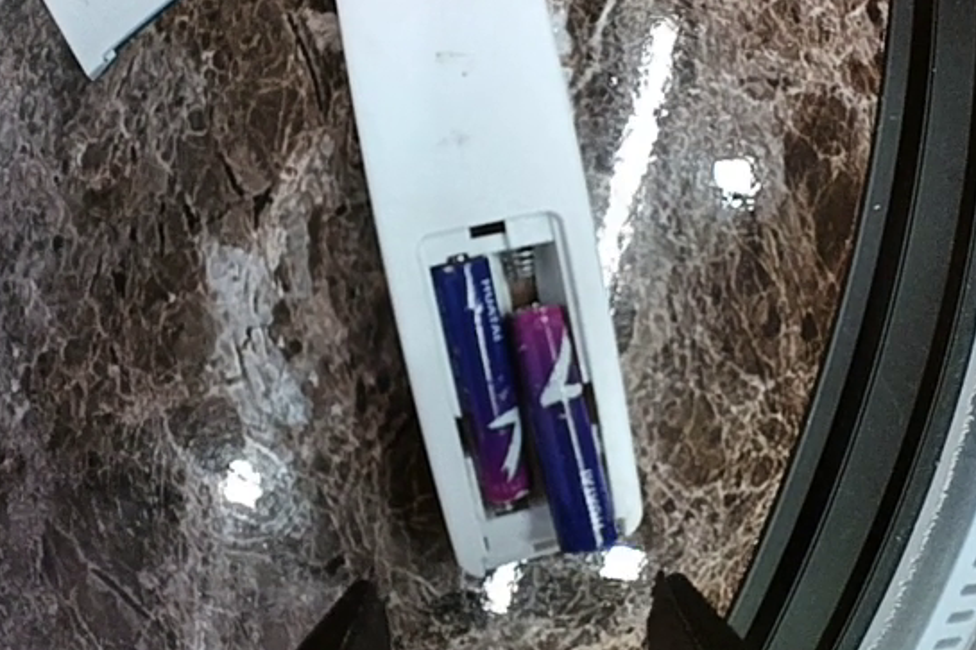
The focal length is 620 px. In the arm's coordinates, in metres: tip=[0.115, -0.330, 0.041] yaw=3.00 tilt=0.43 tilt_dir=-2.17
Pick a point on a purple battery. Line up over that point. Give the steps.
Purple battery: pixel (559, 421)
Where the gripper would land: (507, 575)
Gap right in the image ≈ 0.009 m
Gap up in the image ≈ 0.031 m
Image right, in the arm's axes = (cos(yaw), sin(yaw)) = (cos(3.00), sin(3.00)) = (-0.990, 0.141)
Image up, in the arm's axes = (-sin(yaw), cos(yaw)) = (-0.141, -0.990)
Move = gap right × image right + gap up × image up = 0.009 × (-0.990, 0.141) + 0.031 × (-0.141, -0.990) = (-0.013, -0.029) m
New position = tip + move = (0.115, -0.330) + (-0.013, -0.029) = (0.102, -0.359) m
Distance to move = √((-0.013)² + (-0.029)²) = 0.032 m
Lined up before the move (within 0.02 m)? 0.032 ≥ 0.02, so no
